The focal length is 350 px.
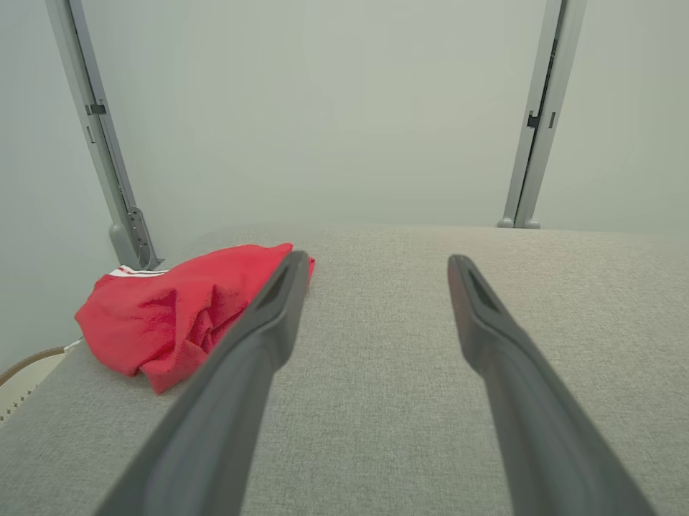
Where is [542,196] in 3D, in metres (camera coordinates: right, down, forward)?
(0.490, -0.154, 0.831)

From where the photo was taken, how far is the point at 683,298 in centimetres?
35.2

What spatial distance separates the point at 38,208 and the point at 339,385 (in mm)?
671

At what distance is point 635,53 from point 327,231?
75.3 cm

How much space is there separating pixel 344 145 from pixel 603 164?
0.616 m

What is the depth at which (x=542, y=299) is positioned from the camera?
1.166 feet

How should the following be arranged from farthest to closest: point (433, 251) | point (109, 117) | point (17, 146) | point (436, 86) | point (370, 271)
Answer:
point (109, 117) → point (436, 86) → point (17, 146) → point (433, 251) → point (370, 271)

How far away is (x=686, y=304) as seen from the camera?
0.343 meters

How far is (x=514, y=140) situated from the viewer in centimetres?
77.8

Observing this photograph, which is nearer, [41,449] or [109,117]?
[41,449]

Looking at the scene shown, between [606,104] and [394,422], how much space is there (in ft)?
2.764

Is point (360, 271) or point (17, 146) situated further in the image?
point (17, 146)

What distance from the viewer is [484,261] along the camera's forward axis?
426mm

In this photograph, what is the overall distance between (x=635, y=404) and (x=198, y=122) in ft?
3.008

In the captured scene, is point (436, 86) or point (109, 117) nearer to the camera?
point (436, 86)

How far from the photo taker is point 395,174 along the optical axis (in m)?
0.847

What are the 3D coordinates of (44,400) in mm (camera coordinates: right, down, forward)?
(-245, 117, 293)

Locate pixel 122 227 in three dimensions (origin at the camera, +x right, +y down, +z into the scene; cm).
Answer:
(-52.5, -7.3, 84.9)

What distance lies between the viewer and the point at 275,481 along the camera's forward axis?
22.6 centimetres

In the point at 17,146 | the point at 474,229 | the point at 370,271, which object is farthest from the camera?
the point at 17,146

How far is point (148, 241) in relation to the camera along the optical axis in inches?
39.46

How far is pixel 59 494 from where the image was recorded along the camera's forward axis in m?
0.225

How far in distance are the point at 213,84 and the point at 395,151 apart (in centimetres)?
43.7
